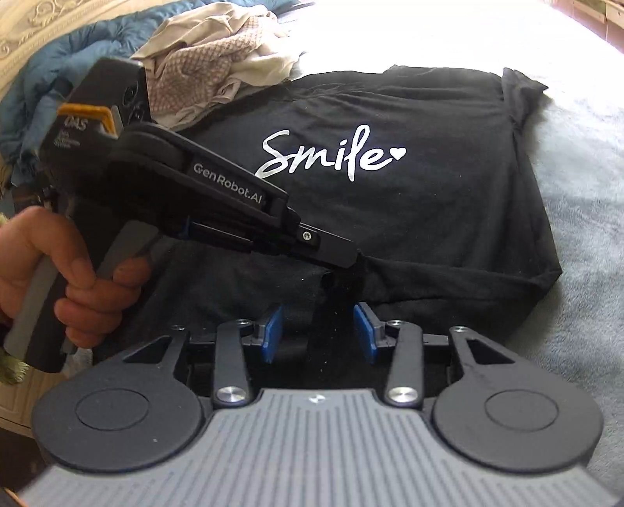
Prompt: Is point x=313, y=290 farther from the camera than point x=463, y=149, or is it the other way around?
A: point x=463, y=149
B: point x=313, y=290
Response: A

Prompt: What is the distance between the camera and point x=492, y=223?
A: 0.199 meters
B: 0.091 meters
C: 0.135 meters
D: 0.295 meters
Response: A

Prompt: Please report the distance between the lens and point x=247, y=56.
A: 0.511 meters
B: 0.337 meters
C: 0.774 meters
Response: A

Prompt: Work out whether point x=505, y=108 or point x=434, y=84 is the more distant one.
A: point x=434, y=84
B: point x=505, y=108
Response: A

Prompt: What's the spatial distance between point x=492, y=223 and point x=247, y=56?
A: 0.562 meters
B: 2.455 meters
C: 0.269 meters
D: 1.174 meters
Response: A

Prompt: What distance separates point x=406, y=85 from the camera?
A: 1.357 meters
B: 0.353 meters
C: 0.692 meters
D: 0.180 meters
Response: B

